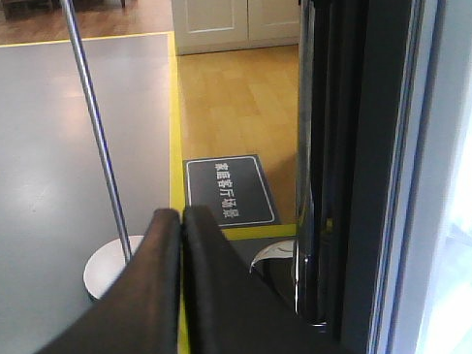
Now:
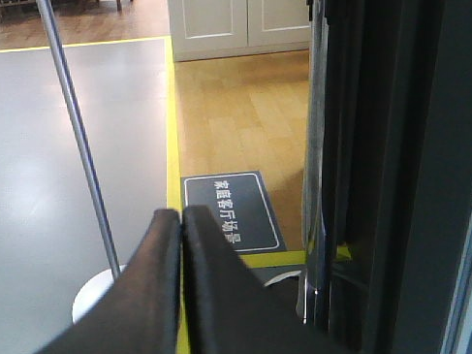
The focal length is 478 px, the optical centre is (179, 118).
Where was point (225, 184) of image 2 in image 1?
[225, 166]
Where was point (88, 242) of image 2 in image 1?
[97, 217]
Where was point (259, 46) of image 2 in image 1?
[258, 40]
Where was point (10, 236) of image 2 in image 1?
[23, 212]
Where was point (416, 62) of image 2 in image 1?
[359, 14]
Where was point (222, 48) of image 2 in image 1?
[223, 42]
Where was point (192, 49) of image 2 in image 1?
[194, 43]
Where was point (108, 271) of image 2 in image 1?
[117, 240]
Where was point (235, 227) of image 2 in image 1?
[233, 204]
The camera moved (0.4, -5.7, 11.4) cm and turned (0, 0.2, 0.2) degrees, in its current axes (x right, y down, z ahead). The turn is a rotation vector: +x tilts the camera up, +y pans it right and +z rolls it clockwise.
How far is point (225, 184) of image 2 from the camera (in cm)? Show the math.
Match in image 1: (225, 166)
Lens distortion: small
With the camera's turn undone = (225, 166) rotated by (0, -0.2, -0.2) degrees = (223, 166)
Disparity in y = 166 − 184 = -18 px
Pixels from centre = 166 − 118 = 48 px
Depth = (focal length × move down − pixels from centre × move ahead) / disparity = (478 × (-5.7) − 48 × 11.4) / (-18) = (-2724.6 − 547.2) / (-18) = -3271.8 / (-18) = 181.8 cm
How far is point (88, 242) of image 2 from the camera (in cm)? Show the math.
Match in image 1: (97, 217)
Lens distortion: small
With the camera's turn undone = (97, 217) rotated by (0, -0.2, -0.2) degrees = (96, 217)
Disparity in y = 217 − 242 = -25 px
Pixels from centre = 217 − 118 = 99 px
Depth = (focal length × move down − pixels from centre × move ahead) / disparity = (478 × (-5.7) − 99 × 11.4) / (-25) = (-2724.6 − 1128.6) / (-25) = -3853.2 / (-25) = 154.1 cm
